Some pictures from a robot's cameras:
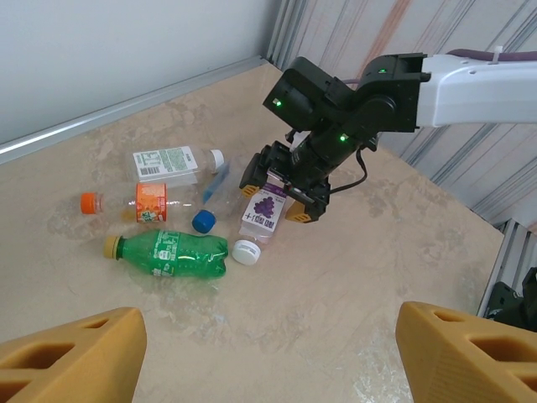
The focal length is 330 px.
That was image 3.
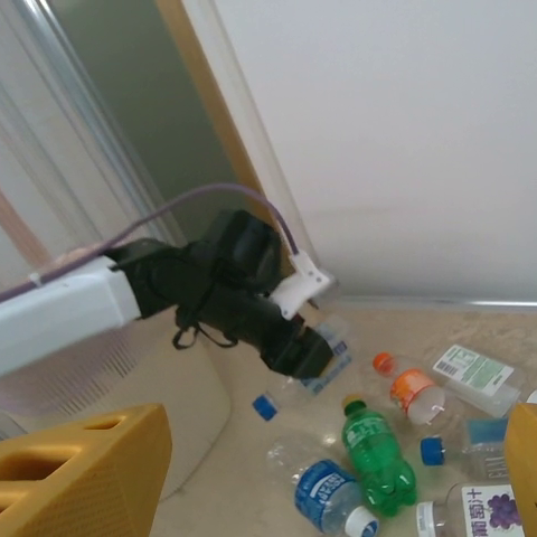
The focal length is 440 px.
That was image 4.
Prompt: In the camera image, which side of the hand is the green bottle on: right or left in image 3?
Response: Left

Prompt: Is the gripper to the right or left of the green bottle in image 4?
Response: Left

